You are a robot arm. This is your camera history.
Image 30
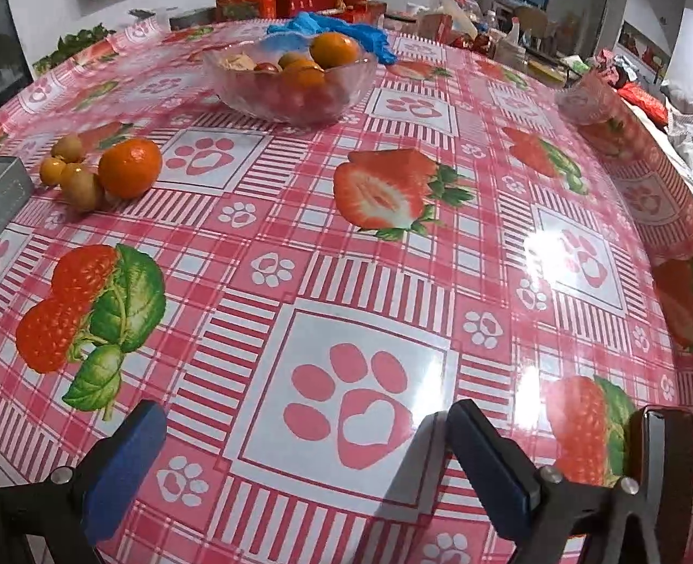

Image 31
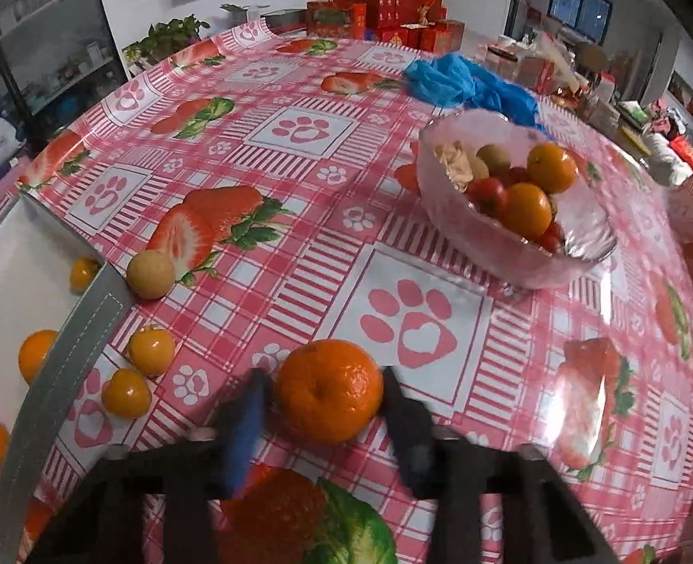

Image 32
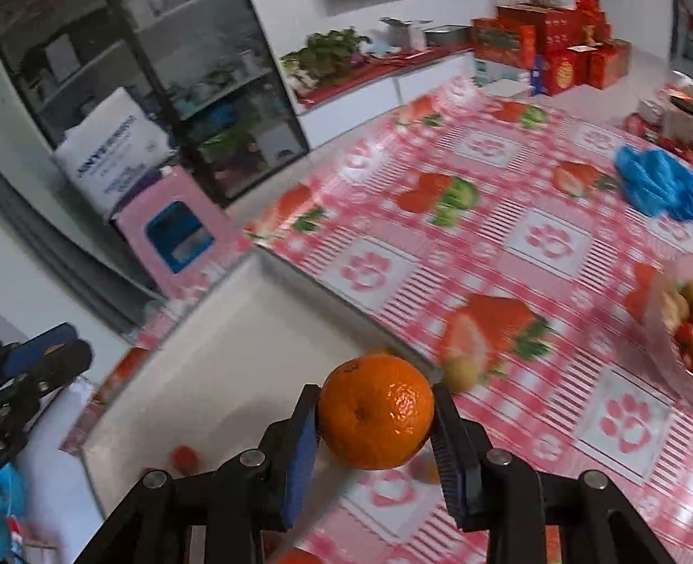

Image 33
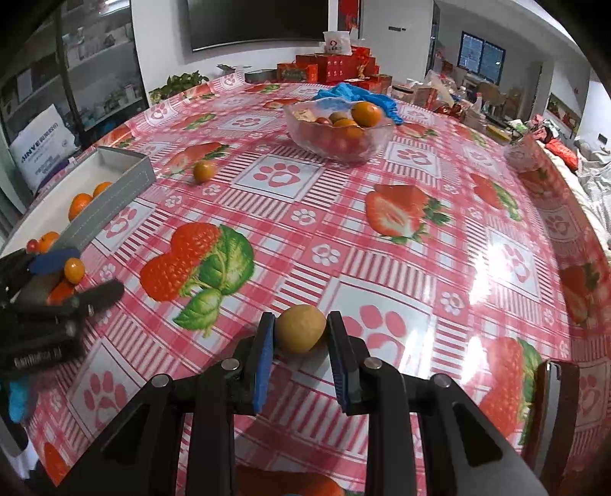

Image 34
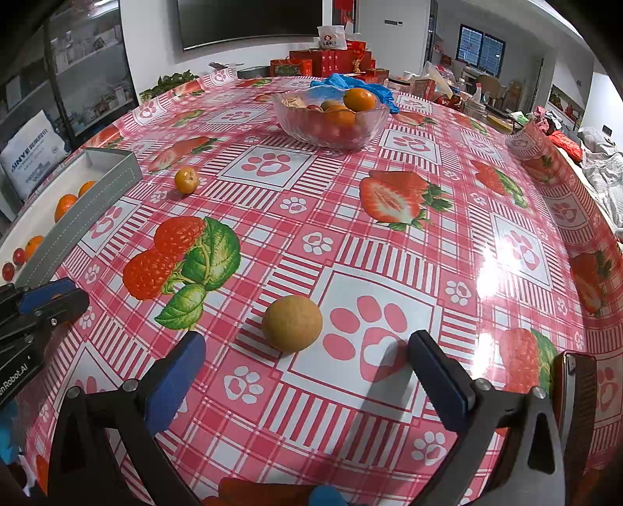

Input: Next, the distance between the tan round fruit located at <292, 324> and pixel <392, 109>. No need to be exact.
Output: ~39 cm
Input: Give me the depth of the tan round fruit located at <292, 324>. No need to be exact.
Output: ~10 cm
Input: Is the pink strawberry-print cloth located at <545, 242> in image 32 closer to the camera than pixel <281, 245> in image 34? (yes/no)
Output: No
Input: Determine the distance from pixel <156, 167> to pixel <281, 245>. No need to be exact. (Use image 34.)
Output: ~21 cm
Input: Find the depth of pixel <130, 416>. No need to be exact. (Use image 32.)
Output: ~27 cm
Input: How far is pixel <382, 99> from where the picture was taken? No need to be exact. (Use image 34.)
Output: ~34 cm
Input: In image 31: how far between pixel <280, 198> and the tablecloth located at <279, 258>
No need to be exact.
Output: ~5 cm
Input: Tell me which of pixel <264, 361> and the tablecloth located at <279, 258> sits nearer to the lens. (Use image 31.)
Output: Pixel <264, 361>
